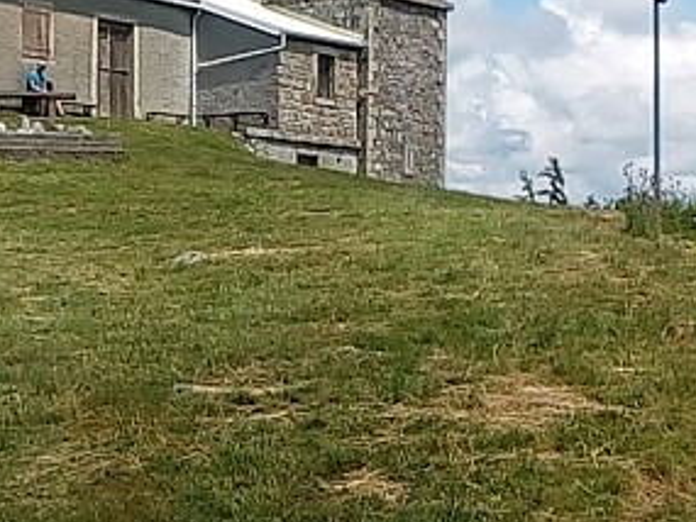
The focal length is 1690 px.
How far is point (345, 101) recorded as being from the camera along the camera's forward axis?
29644mm

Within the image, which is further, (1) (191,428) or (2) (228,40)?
(2) (228,40)

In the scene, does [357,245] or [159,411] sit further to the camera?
[357,245]

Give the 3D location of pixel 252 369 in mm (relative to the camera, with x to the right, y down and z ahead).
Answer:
(-388, 441, 6921)

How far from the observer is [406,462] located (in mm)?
5645

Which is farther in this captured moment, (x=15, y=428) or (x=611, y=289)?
(x=611, y=289)

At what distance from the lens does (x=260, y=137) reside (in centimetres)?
2621

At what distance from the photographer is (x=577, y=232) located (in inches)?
466

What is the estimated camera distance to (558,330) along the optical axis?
7.51m

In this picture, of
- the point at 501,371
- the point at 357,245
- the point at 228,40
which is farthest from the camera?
the point at 228,40

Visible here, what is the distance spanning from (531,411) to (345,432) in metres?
0.73

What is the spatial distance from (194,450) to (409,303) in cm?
267

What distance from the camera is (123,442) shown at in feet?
19.5

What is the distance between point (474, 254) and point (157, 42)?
17975 millimetres

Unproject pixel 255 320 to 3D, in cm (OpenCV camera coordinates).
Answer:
(-44, 28, 800)

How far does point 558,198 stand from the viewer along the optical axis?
1743 cm

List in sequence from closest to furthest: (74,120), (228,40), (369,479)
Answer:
(369,479)
(74,120)
(228,40)

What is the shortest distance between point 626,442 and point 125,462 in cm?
171

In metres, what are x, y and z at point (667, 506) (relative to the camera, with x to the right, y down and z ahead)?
(1.00, 0.76, 5.30)

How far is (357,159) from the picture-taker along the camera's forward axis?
2951cm

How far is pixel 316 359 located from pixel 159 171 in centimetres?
1172

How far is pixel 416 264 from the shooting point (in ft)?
32.3

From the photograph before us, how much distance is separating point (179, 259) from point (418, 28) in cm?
2137
